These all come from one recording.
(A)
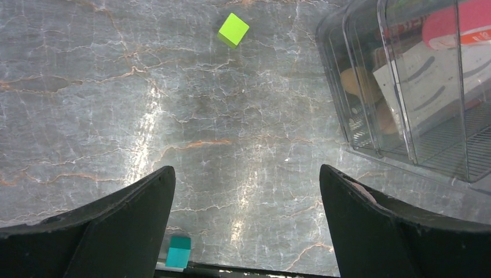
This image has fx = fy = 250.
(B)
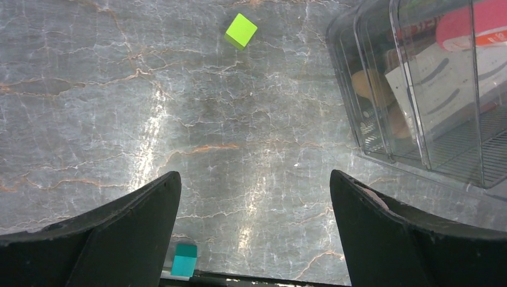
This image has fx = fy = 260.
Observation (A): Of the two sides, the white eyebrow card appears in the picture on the right.
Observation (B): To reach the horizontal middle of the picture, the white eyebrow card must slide left.
